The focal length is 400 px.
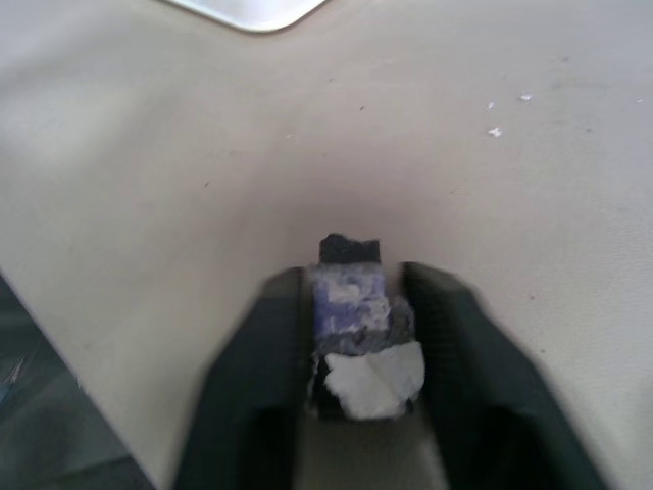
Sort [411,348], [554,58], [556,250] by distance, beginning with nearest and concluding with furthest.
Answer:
[411,348]
[556,250]
[554,58]

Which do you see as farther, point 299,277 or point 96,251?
point 96,251

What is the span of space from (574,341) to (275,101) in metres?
0.124

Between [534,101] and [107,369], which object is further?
[534,101]

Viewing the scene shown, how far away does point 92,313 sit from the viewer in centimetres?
11.2

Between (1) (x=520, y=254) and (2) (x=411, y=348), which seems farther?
(1) (x=520, y=254)

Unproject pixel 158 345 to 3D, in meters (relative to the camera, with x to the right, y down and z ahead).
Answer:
(-0.041, 0.026, 0.102)

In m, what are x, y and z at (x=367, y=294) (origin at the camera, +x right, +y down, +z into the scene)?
(0.010, 0.011, 0.084)

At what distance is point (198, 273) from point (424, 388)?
0.223ft

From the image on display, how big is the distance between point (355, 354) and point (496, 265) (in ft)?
0.173

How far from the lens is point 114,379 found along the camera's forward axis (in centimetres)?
9.8

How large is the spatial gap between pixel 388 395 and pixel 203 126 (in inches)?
4.72

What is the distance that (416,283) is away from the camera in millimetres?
89

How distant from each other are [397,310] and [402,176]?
56 mm

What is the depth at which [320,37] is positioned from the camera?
17.1 cm

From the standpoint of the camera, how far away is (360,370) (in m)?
0.077

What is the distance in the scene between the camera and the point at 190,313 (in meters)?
0.106

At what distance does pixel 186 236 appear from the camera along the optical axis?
0.401 ft

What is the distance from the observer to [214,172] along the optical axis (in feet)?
0.451

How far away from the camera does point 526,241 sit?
0.364ft

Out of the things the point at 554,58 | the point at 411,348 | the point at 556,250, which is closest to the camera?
the point at 411,348

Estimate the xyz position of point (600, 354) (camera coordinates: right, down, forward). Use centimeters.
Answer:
(6.6, 2.6, 9.4)

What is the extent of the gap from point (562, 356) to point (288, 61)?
14.2 centimetres
